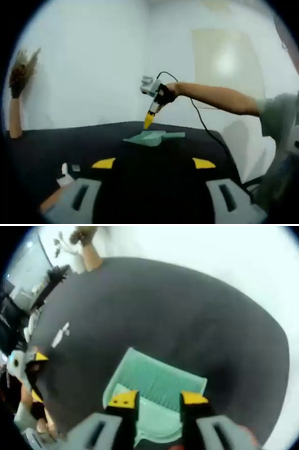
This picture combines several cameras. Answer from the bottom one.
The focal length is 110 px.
Looking at this photo, what's the depth of the surface at (166, 422)?
[A] 6.1 cm
[B] 11.8 cm
[B]
At what distance from the camera does the dustpan at pixel (154, 386) appear?
[A] 15.6 cm
[B] 10.6 cm
[C] 22.9 cm
[A]
Can you estimate how far the dustpan at pixel (154, 386) is from the surface at (182, 330)?
[A] 11.3 cm
[B] 20.1 cm
[C] 36.0 cm
[D] 64.2 cm
[A]
Looking at this photo, what's the depth of the surface at (164, 293)?
[A] 16.6 cm
[B] 11.3 cm
[C] 24.4 cm
[C]
If you stretched a string from the surface at (232, 345) straight to the surface at (122, 407), how long would it be?
[A] 11.7 cm
[B] 40.5 cm
[C] 21.8 cm
[C]
how far away is the surface at (195, 304) from the camera in this shot
[A] 22.0 cm
[B] 44.4 cm
[A]
I need the actual distance from the surface at (161, 347) to the surface at (166, 422), not the on-screen one.
[A] 27.5 cm
[B] 12.7 cm
[B]
Tell me by how much the surface at (161, 347) is farther from the camera than the surface at (122, 407).
[A] 20.5 cm
[B] 11.4 cm
[B]
